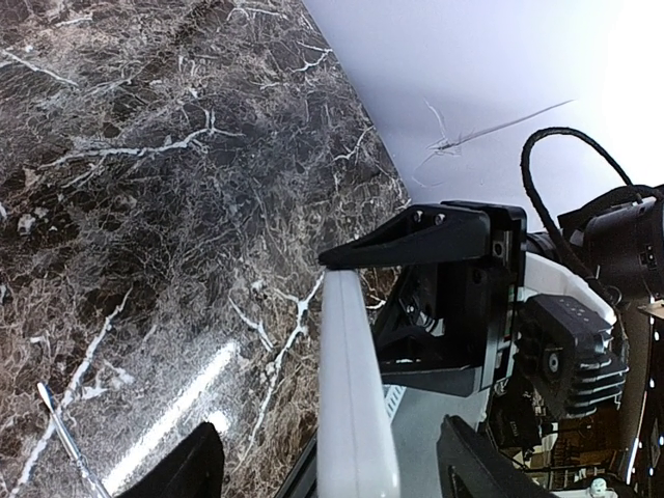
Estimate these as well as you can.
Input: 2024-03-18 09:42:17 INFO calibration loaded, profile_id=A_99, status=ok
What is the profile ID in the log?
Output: The profile ID is A_99.
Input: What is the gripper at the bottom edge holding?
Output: A long white object sits between its dark fingers, though it's not clear whether they are gripping it.
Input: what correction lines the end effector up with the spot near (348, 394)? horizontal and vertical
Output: Right: 0.1 in, up: 0.8 in.
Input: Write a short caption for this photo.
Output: A wrist-camera view of a white object and a black robotic gripper over a dark marbled surface.
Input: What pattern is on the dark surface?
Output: It has a marble-like pattern of white veins on dark brown and grey.
